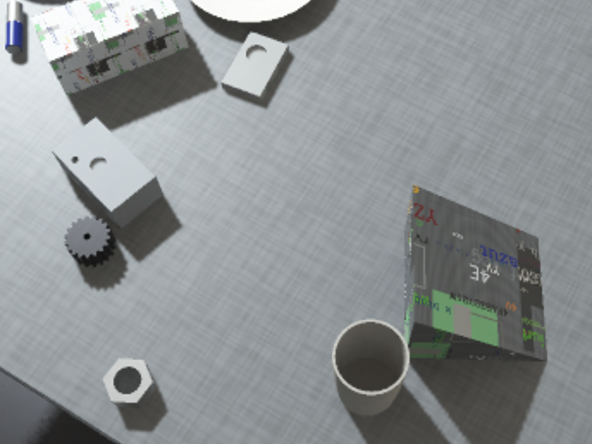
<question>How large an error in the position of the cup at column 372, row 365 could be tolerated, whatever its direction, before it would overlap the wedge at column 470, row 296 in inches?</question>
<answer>0.4</answer>
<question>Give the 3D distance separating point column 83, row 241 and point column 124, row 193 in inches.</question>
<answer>1.9</answer>
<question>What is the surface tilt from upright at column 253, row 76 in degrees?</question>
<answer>90</answer>
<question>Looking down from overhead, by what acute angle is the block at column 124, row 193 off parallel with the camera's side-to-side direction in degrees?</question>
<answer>47</answer>
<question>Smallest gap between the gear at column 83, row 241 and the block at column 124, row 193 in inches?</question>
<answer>0.3</answer>
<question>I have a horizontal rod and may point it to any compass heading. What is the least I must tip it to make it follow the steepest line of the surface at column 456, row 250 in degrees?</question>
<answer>39</answer>
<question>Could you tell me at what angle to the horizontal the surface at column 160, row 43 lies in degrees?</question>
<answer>90</answer>
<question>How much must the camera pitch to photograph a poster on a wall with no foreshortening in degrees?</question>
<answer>65</answer>
